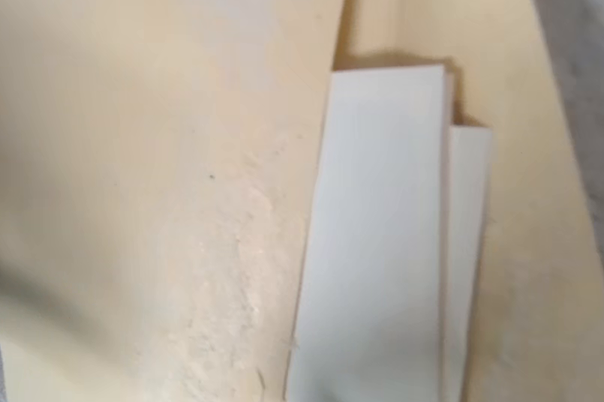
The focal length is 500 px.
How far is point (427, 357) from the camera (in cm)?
10.3
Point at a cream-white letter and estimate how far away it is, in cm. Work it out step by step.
Position in the image: (380, 236)
Opposite edges: (294, 337), (464, 358)
Size in the image = √((464 − 294)² + (358 − 337)²) = 171 px
Real size ≈ 3.6 cm
Distance = focal length × real size ÷ size in the image = 500 × 3.6 ÷ 171 = 10.5 cm
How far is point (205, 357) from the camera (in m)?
0.124
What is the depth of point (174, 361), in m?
0.128
